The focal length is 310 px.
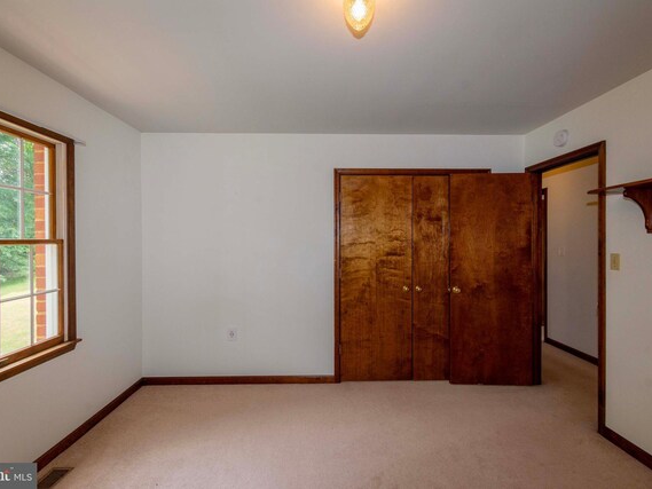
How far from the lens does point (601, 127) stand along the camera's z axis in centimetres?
228

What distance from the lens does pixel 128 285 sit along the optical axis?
9.21 ft

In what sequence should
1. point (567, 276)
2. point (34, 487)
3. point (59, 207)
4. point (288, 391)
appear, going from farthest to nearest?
point (567, 276) → point (288, 391) → point (59, 207) → point (34, 487)

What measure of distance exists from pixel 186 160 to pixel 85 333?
170 centimetres

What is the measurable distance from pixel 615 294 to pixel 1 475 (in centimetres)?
383

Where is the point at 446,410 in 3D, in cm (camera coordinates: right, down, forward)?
(97, 135, 253)

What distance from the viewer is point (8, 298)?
174 centimetres

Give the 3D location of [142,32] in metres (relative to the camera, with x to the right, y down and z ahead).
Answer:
(-0.91, -1.05, 1.54)

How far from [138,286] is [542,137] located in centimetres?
403

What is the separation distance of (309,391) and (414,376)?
1025 mm

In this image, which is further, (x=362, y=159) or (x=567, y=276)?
(x=567, y=276)

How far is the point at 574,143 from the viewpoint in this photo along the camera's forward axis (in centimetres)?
252

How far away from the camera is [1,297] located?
1706 millimetres

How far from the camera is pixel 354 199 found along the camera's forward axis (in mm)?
3049

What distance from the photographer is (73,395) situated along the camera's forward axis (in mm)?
2155

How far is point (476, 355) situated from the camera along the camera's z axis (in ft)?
9.68

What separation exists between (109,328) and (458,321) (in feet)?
10.0

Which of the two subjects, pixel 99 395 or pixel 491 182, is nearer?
pixel 99 395

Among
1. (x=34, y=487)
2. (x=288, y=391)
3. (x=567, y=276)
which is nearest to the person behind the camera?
(x=34, y=487)

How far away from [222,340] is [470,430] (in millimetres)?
2231

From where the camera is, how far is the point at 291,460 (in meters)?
1.96

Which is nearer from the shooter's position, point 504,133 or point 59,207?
point 59,207

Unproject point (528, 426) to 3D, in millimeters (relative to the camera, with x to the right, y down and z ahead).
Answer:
(1496, 1346, 2317)
